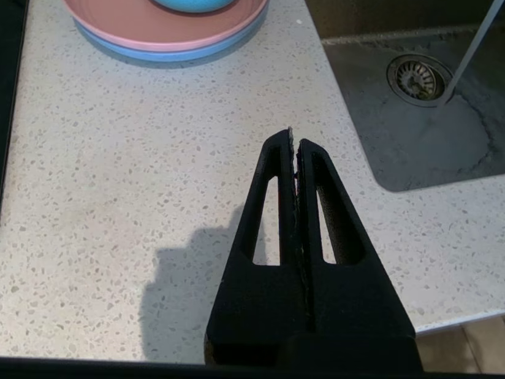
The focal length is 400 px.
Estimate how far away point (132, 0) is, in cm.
36.8
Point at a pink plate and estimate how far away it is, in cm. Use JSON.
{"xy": [108, 2], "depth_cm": 35.9}
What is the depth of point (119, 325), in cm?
22.7
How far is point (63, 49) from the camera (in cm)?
33.8
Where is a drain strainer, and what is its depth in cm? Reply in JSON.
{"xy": [418, 76], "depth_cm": 65.7}
